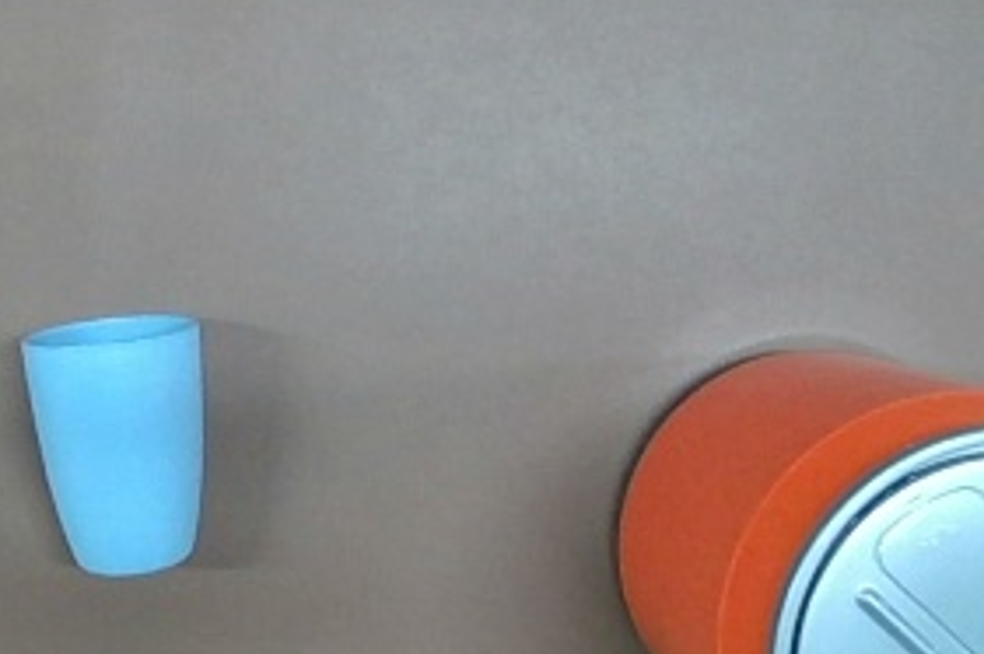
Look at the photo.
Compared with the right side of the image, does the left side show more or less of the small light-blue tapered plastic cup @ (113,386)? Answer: More.
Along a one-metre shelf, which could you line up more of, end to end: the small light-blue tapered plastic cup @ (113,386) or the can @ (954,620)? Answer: The small light-blue tapered plastic cup.
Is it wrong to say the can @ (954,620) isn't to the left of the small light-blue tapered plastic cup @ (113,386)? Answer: No.
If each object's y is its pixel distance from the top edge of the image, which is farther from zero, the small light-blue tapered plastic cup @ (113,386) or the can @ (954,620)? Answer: The can.
